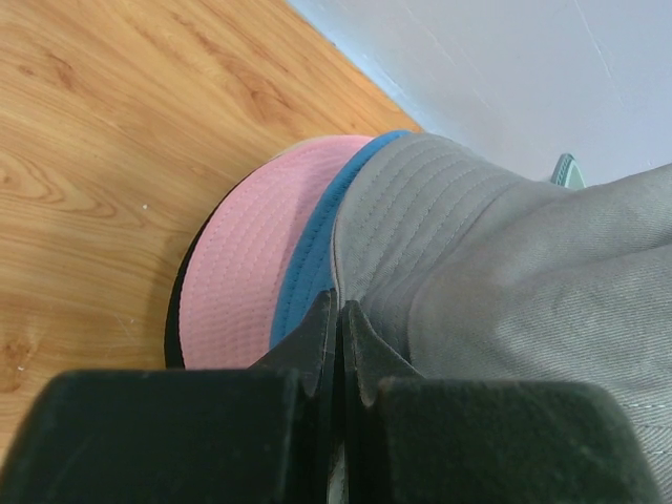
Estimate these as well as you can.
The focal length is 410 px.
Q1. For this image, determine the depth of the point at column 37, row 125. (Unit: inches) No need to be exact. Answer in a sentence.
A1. Relative to the camera, the point at column 37, row 125 sits at a depth of 10 in.

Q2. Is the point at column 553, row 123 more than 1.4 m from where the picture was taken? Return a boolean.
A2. False

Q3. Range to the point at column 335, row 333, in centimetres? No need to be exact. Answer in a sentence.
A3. The distance from the camera to the point at column 335, row 333 is 11 cm.

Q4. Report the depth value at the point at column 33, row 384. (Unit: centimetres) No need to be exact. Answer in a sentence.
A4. Looking through the camera, the point at column 33, row 384 is about 21 cm away.

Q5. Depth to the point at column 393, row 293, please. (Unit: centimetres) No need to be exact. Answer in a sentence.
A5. In camera coordinates, the point at column 393, row 293 has a depth of 15 cm.

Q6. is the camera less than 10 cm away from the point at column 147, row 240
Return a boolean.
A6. False

